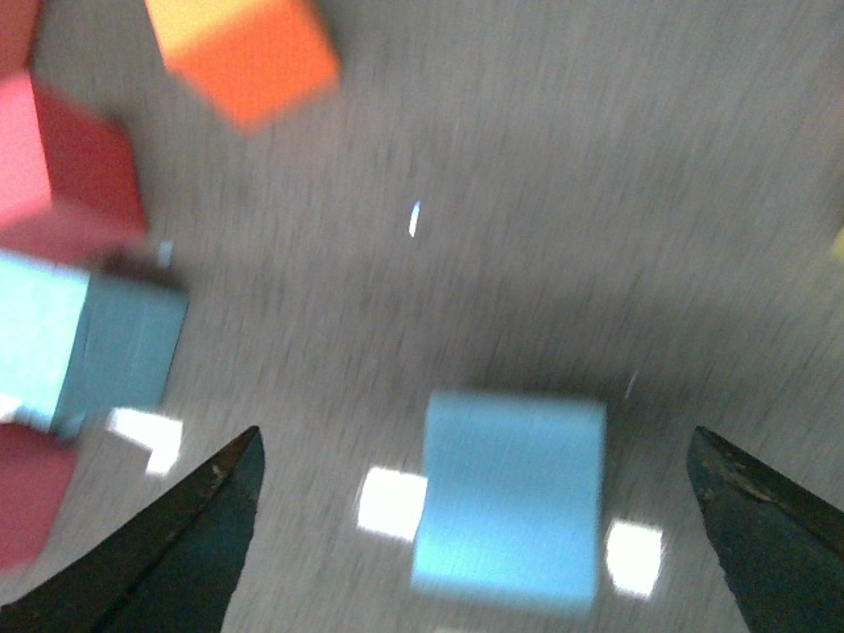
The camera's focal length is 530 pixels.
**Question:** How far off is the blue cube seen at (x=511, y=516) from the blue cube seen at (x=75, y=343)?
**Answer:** about 175 mm

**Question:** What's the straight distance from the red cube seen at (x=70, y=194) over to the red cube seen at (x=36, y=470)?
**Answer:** about 128 mm

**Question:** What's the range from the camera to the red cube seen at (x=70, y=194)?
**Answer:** about 229 mm

